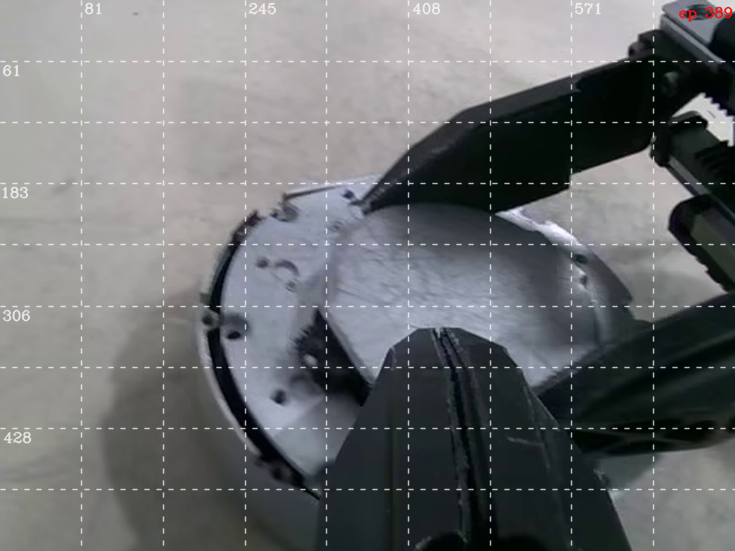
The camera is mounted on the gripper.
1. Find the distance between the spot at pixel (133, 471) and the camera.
4.5 inches
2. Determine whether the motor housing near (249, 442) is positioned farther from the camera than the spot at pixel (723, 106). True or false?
false
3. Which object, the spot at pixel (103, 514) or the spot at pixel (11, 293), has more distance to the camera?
the spot at pixel (11, 293)
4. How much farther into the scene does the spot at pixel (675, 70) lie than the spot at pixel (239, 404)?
0.9 inches
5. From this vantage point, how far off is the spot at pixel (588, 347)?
4.5 inches
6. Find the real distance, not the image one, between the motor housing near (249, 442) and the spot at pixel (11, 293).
2.8 inches
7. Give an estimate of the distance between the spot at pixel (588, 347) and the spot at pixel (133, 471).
3.5 inches
